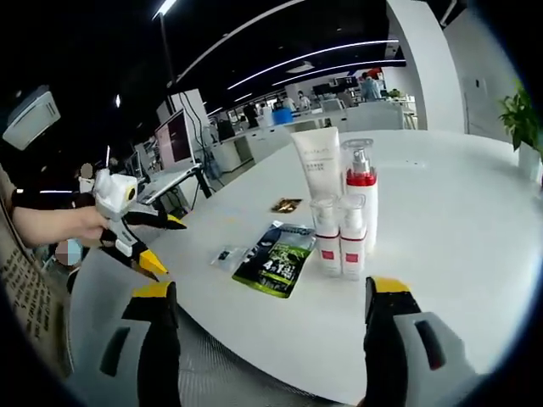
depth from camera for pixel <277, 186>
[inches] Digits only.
22.1
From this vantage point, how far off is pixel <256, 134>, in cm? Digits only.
289.3
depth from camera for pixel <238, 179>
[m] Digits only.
0.770
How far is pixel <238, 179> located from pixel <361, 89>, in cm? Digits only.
398.4
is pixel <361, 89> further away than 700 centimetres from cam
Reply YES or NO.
NO
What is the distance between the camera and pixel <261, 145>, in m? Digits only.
2.928
